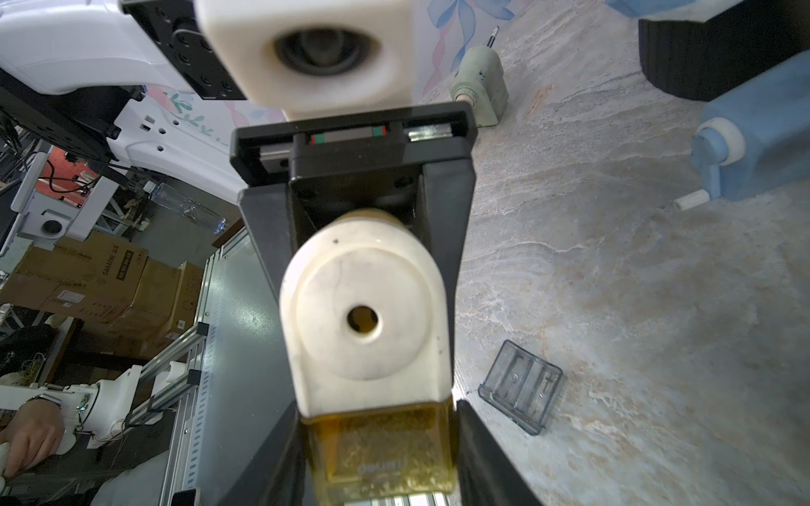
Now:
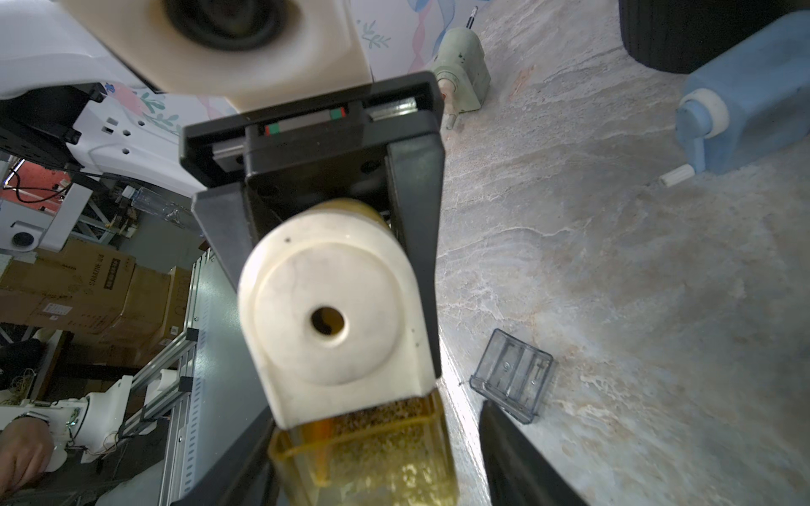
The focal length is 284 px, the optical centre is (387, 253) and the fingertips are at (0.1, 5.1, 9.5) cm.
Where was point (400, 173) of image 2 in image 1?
[433, 191]
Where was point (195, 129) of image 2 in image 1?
[247, 131]
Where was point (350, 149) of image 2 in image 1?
[389, 164]
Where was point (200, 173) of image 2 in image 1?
[246, 172]
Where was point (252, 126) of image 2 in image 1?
[300, 135]
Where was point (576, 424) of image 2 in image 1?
[583, 439]
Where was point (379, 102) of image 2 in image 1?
[417, 124]
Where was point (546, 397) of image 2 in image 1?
[554, 411]
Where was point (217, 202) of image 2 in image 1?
[262, 200]
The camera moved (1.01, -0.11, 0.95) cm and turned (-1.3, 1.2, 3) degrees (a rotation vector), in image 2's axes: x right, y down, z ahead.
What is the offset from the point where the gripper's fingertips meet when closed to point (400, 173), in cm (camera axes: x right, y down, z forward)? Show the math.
Match in image 1: (433, 191)
Lens distortion: small
Without the rotation = (433, 191) rotated by (1.3, -1.2, -3) degrees = (424, 182)
Shift in x = 424 - 400 = 24 px
Pixels from centre = 424 - 387 = 37 px
Depth = (focal length · move right - pixels from centre · move ahead) / shift = (284 · 1.01 - 37 · 0.95) / 24 = (286.84 - 35.15) / 24 = 251.69 / 24 = 10.5 cm
Right of the camera ≈ 0.5 cm
Down from the camera ≈ -2.8 cm
From the fingertips = (right, down, depth) - fingertips = (0.5, -2.8, 10.5) - (0.1, 5.1, 9.5) = (0.4, -7.9, 1.0) cm
If I closed now, would that point be between the fingertips? no
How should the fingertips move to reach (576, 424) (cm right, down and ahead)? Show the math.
Match in image 1: (583, 439)
Lens distortion: small
Without the rotation = (583, 439) rotated by (1.3, -1.2, -3) degrees = (581, 417)
Shift in y = 417 - 424 = -7 px, too small to triangulate
Estimated depth ≈ 23.9 cm
Right of the camera ≈ 16.1 cm
Down from the camera ≈ 13.5 cm
From the fingertips = (right, down, depth) - fingertips = (16.1, 13.5, 23.9) - (0.1, 5.1, 9.5) = (16.0, 8.4, 14.4) cm
If I closed now, would that point be between the fingertips? no
